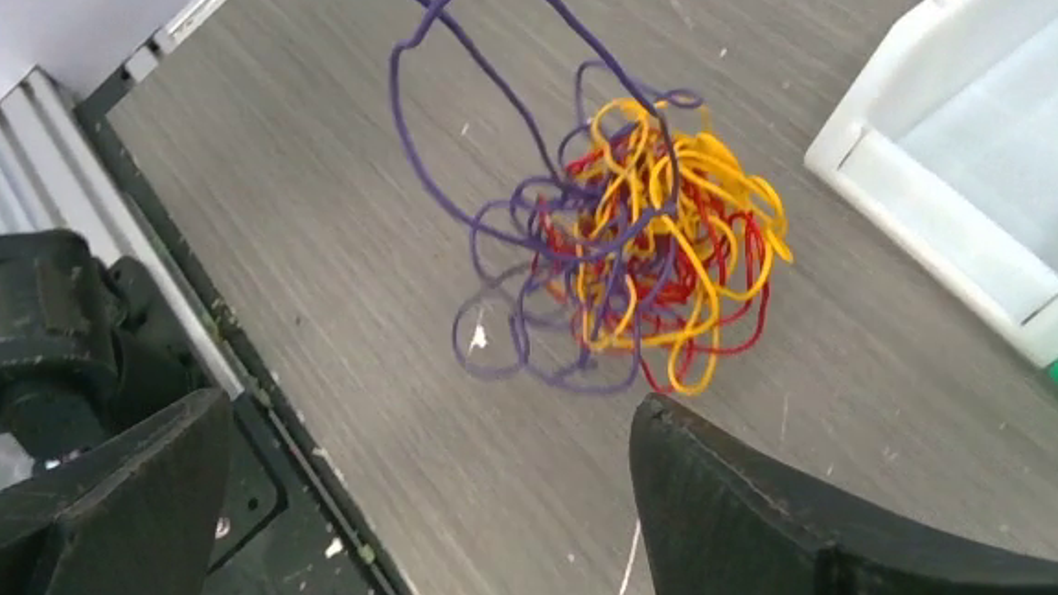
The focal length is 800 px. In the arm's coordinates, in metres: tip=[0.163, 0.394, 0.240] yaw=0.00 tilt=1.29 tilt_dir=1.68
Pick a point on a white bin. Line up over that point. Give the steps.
White bin: pixel (1022, 142)
Going straight down, the gripper lands at: (623, 543)
Gap right in the picture ≈ 0.185 m
Gap up in the picture ≈ 0.154 m
Picture right, in the arm's axes = (cos(yaw), sin(yaw)) = (cos(0.00), sin(0.00)) = (1.000, 0.000)
Picture up, in the arm's axes = (-sin(yaw), cos(yaw)) = (0.000, 1.000)
Move = gap right × picture right + gap up × picture up = 0.185 × (1.000, 0.000) + 0.154 × (0.000, 1.000) = (0.185, 0.154) m
Goal = tip + move = (0.163, 0.394) + (0.185, 0.154) = (0.348, 0.548) m
Distance to move = √(0.185² + 0.154²) = 0.241 m
Lined up to begin with (within 0.02 m)? 0.241 ≥ 0.02, so no
